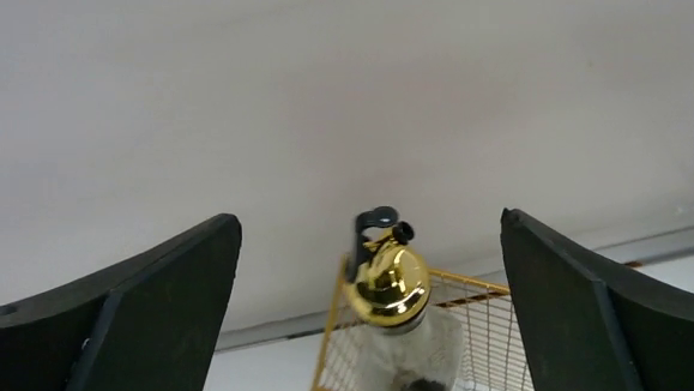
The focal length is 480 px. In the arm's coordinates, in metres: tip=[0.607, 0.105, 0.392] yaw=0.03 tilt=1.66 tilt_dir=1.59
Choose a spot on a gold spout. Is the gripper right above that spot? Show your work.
Gold spout: at (390, 284)
Where the gripper would land: (396, 297)
Offset right in the picture: about -0.002 m
Offset up in the picture: about 0.003 m
Picture right, in the arm's axes = (cos(yaw), sin(yaw)) = (cos(0.03), sin(0.03)) = (1.000, 0.030)
Picture up, in the arm's axes = (-sin(yaw), cos(yaw)) = (-0.030, 1.000)
Move = offset right * picture right + offset up * picture up = -0.002 * (1.000, 0.030) + 0.003 * (-0.030, 1.000) = (-0.002, 0.003) m
Goal = tip + move = (0.607, 0.105) + (-0.002, 0.003) = (0.605, 0.108) m
Length of the move = sqrt((-0.002)^2 + 0.003^2) = 0.004 m
Lined up (within 0.02 m)? 0.004 < 0.02, so yes
